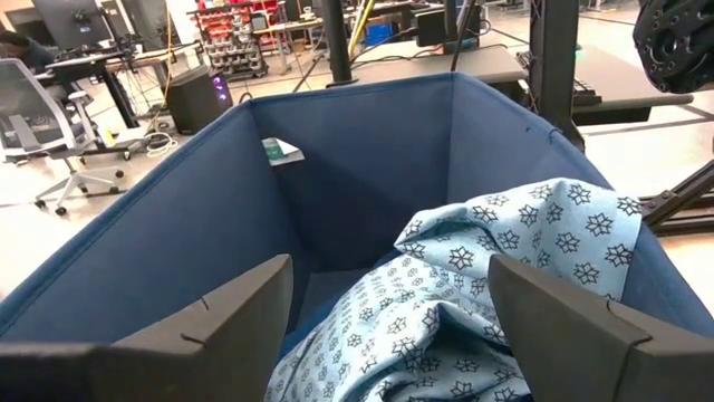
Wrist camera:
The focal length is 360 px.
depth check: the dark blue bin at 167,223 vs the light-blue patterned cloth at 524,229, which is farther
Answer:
The dark blue bin
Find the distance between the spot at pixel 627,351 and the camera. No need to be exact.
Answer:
6 centimeters
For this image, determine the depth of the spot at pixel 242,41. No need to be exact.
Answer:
522 centimeters
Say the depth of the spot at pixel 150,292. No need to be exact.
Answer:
24 centimeters
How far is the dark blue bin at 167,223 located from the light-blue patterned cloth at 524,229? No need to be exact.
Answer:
24 centimeters
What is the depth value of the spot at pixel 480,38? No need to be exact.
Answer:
113 centimeters
